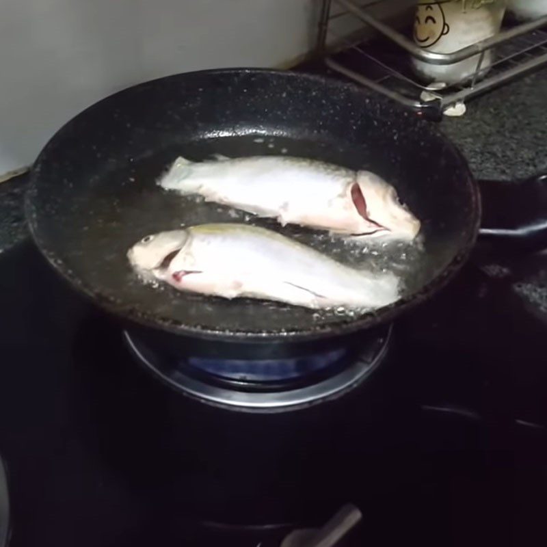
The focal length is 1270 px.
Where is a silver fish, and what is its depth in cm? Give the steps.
Position in the image: (256, 269)
Opposite edges: (131, 248), (398, 293)
Apparent span = √((398 - 131)² + (293 - 248)²) = 271 px
Real span ≈ 16.3 cm
Depth = focal length × real span / apparent span = 1270 × 16.3 / 271 = 76.4 cm
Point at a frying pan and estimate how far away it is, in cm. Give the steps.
Position in the image: (235, 124)
Opposite edges: (27, 199), (474, 182)
Apparent span = √((474 - 27)² + (199 - 182)²) = 447 px
Real span ≈ 29.6 cm
Depth = focal length × real span / apparent span = 1270 × 29.6 / 447 = 84.1 cm
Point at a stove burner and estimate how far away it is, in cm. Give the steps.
Position in the image: (267, 372)
Opposite edges: (140, 362), (382, 360)
Apparent span = √((382 - 140)² + (362 - 360)²) = 242 px
Real span ≈ 14.5 cm
Depth = focal length × real span / apparent span = 1270 × 14.5 / 242 = 76.1 cm
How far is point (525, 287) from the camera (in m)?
0.84
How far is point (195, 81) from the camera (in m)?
0.88
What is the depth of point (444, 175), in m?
0.82
